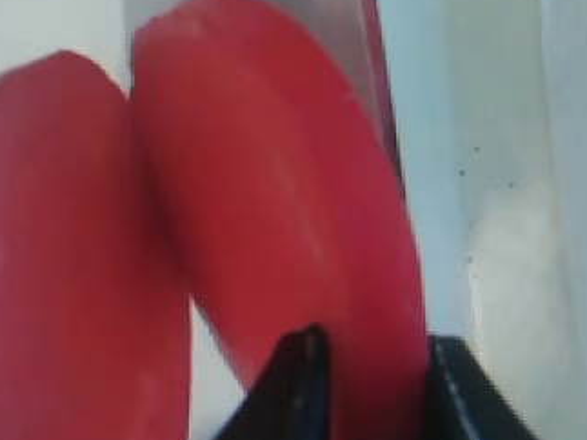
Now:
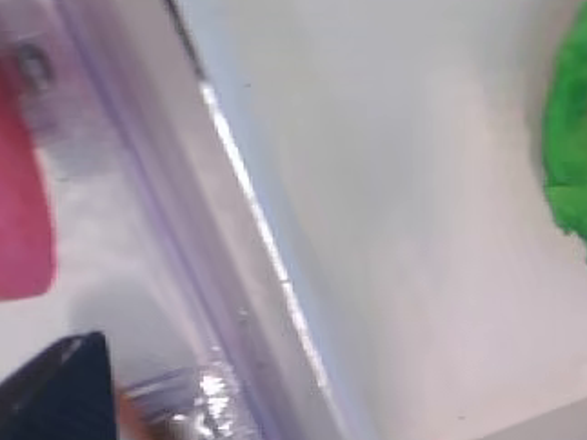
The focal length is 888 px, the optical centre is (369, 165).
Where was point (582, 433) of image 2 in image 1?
out of view
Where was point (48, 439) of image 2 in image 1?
on the gripper
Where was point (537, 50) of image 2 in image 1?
out of view
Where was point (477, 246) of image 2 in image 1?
out of view
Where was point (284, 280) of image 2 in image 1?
out of view
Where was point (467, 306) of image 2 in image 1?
out of view
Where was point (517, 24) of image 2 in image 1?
out of view
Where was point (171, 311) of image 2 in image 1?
out of view
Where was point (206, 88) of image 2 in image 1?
hidden
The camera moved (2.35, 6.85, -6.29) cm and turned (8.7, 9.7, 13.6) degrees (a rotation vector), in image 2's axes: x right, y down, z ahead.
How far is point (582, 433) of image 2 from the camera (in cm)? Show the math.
Same point in image 1: out of view, so can't triangulate
Depth by eye ≈ 29.1 cm
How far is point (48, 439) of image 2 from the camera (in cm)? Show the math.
Same point in image 1: it moves with the camera, so can't triangulate
Depth by eye ≈ 9.7 cm
